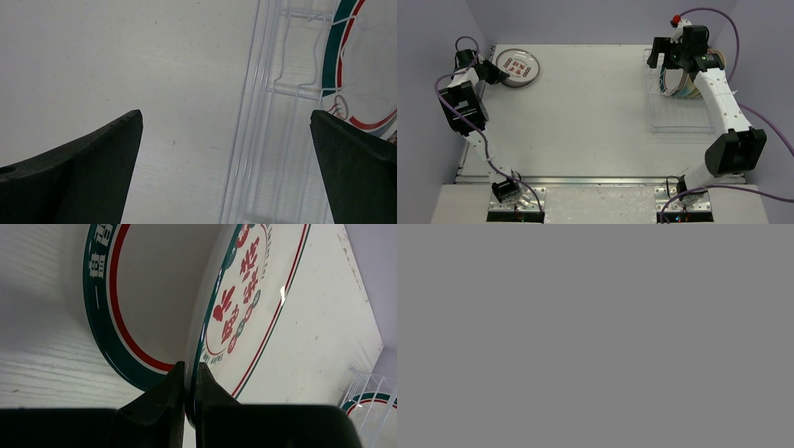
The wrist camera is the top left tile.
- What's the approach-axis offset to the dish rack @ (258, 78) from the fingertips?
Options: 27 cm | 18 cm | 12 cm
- 18 cm
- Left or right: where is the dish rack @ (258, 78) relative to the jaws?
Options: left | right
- right
